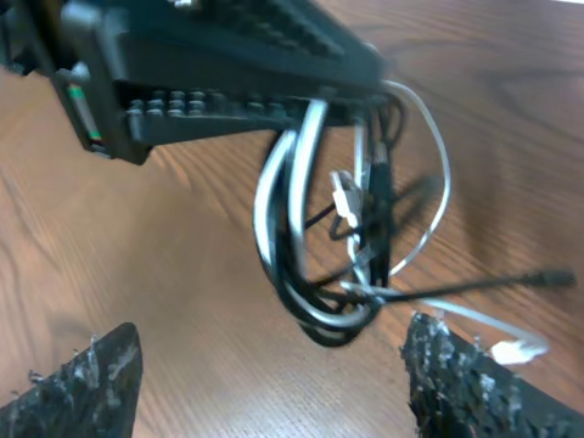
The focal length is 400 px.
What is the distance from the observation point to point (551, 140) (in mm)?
323

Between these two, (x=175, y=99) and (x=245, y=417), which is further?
(x=245, y=417)

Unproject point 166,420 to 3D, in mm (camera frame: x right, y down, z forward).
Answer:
(-108, 172, 330)

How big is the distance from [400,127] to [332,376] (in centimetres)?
23.3

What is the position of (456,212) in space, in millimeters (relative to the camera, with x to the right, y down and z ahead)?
(130, -5, 324)

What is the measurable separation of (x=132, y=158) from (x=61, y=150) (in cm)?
56.2

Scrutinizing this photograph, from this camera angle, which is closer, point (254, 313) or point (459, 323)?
point (459, 323)

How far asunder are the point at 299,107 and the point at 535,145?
0.899 feet

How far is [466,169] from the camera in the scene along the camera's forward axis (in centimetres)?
33.7

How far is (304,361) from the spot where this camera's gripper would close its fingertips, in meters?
0.231

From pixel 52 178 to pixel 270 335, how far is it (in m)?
0.453

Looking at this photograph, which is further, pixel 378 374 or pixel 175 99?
pixel 378 374

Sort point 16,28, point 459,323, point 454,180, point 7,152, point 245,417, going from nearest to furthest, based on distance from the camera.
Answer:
point 16,28 → point 459,323 → point 245,417 → point 454,180 → point 7,152

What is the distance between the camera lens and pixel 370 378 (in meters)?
0.289

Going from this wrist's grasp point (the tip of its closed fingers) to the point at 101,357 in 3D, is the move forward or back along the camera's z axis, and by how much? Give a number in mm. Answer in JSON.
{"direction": "back", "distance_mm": 20}

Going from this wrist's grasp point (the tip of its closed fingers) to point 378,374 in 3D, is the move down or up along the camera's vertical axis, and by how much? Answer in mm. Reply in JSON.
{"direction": "down", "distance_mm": 77}

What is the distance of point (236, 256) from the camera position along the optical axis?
1.254 ft

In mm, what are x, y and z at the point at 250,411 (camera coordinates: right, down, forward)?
(-34, 152, 308)

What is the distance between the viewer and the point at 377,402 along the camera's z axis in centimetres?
28.0

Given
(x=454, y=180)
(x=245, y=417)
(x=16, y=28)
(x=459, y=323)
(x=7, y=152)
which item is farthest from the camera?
(x=7, y=152)

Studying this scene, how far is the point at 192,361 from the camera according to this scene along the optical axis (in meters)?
0.346

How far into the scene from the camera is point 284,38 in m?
0.120

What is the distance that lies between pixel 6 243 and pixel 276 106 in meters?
0.587

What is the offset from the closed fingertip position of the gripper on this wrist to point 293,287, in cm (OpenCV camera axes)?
(0.8, -1.3, 2.7)

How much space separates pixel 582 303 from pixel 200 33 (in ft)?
0.937

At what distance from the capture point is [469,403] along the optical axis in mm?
69

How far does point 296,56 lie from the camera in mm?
114
